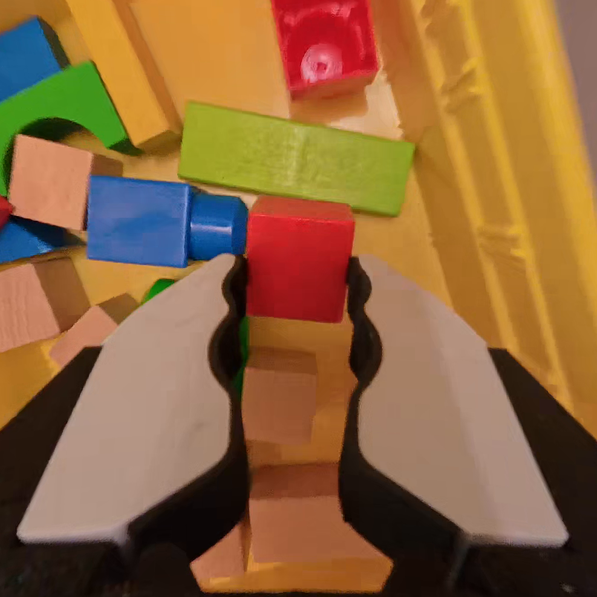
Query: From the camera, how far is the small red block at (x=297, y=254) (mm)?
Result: Depth: 138 mm.
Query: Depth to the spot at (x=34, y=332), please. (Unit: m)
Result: Depth: 0.189 m.
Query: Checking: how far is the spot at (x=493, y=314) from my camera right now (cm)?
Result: It's about 17.2 cm away.
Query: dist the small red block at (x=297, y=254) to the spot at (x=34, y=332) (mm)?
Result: I get 118 mm.
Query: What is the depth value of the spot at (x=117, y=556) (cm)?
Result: 6.1 cm, roughly.
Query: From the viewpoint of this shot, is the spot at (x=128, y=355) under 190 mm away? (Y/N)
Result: Y
